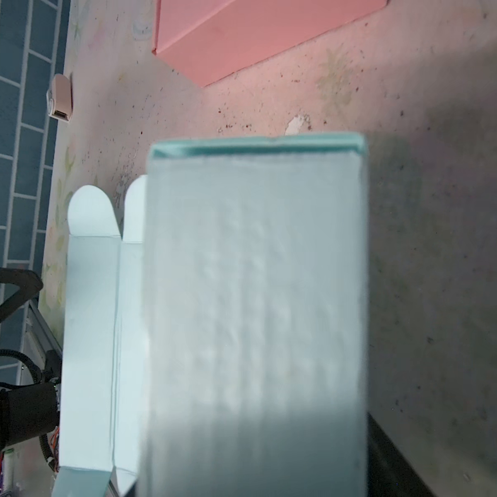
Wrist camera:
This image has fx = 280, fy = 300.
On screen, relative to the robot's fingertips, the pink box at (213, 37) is higher.
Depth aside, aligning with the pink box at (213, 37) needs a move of 3.3 cm to the left and 12.4 cm up.
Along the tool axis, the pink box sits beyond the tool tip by 14.9 cm.
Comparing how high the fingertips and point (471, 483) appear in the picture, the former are higher.
